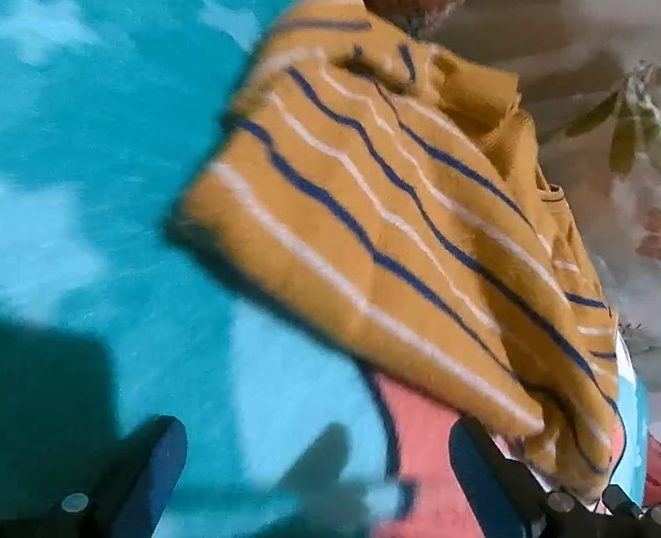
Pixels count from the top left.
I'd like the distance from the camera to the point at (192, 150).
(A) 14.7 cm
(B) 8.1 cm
(A) 14.7 cm

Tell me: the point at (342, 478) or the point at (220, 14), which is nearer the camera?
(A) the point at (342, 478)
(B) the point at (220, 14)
(A) the point at (342, 478)

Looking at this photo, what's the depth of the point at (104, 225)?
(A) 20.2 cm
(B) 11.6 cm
(B) 11.6 cm

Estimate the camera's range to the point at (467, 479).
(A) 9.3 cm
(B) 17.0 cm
(A) 9.3 cm

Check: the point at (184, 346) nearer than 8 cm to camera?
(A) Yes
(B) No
(B) No

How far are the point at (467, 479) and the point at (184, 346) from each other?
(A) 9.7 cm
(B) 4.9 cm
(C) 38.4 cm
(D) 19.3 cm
(A) 9.7 cm

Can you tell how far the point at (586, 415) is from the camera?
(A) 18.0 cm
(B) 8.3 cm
(A) 18.0 cm

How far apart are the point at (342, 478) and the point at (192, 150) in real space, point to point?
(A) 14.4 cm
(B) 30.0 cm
(A) 14.4 cm

